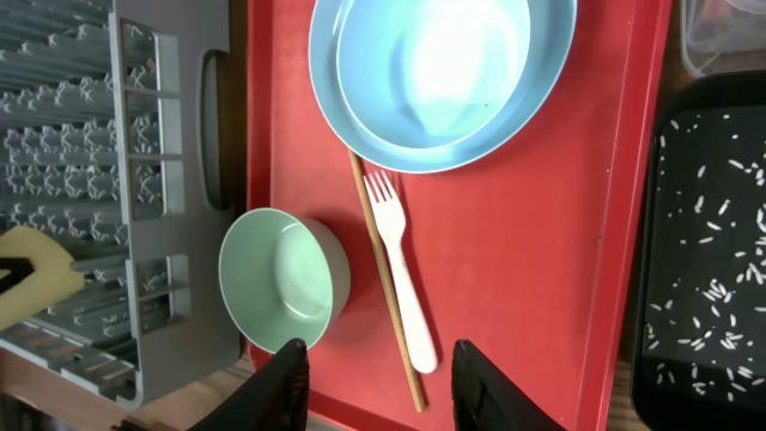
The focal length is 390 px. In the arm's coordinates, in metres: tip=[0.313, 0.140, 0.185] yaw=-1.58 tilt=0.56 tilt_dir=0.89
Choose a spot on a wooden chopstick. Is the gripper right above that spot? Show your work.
Wooden chopstick: at (415, 389)
Where the gripper would land: (503, 242)
Error right in the picture ≈ -0.061 m
Error up in the picture ≈ -0.123 m
Picture right, in the arm's axes = (cos(yaw), sin(yaw)) = (cos(-1.58), sin(-1.58)) = (-0.009, -1.000)
Picture up, in the arm's axes = (-sin(yaw), cos(yaw)) = (1.000, -0.009)
Move = error right × picture right + error up × picture up = -0.061 × (-0.009, -1.000) + (-0.123) × (1.000, -0.009) = (-0.122, 0.062) m
Target = tip + move = (0.313, 0.140) + (-0.122, 0.062) = (0.191, 0.202) m
Distance to move = √((-0.122)² + 0.062²) = 0.137 m
Lined up (within 0.02 m)? 0.137 ≥ 0.02, so no
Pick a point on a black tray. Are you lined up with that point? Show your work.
Black tray: at (672, 408)
Where the gripper would land: (503, 242)
Error right in the picture ≈ 0.100 m
Error up in the picture ≈ -0.087 m
Picture right, in the arm's axes = (cos(yaw), sin(yaw)) = (cos(-1.58), sin(-1.58)) = (-0.009, -1.000)
Picture up, in the arm's axes = (-sin(yaw), cos(yaw)) = (1.000, -0.009)
Move = error right × picture right + error up × picture up = 0.100 × (-0.009, -1.000) + (-0.087) × (1.000, -0.009) = (-0.088, -0.099) m
Target = tip + move = (0.313, 0.140) + (-0.088, -0.099) = (0.225, 0.041) m
Distance to move = √((-0.088)² + (-0.099)²) = 0.132 m
Lined up (within 0.02 m)? 0.132 ≥ 0.02, so no
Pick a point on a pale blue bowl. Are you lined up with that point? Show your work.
Pale blue bowl: at (419, 125)
Where the gripper would land: (503, 242)
Error right in the picture ≈ -0.060 m
Error up in the picture ≈ 0.081 m
Picture right, in the arm's axes = (cos(yaw), sin(yaw)) = (cos(-1.58), sin(-1.58)) = (-0.009, -1.000)
Picture up, in the arm's axes = (-sin(yaw), cos(yaw)) = (1.000, -0.009)
Move = error right × picture right + error up × picture up = -0.060 × (-0.009, -1.000) + 0.081 × (1.000, -0.009) = (0.082, 0.059) m
Target = tip + move = (0.313, 0.140) + (0.082, 0.059) = (0.395, 0.199) m
Distance to move = √(0.082² + 0.059²) = 0.101 m
Lined up (within 0.02 m)? 0.101 ≥ 0.02, so no
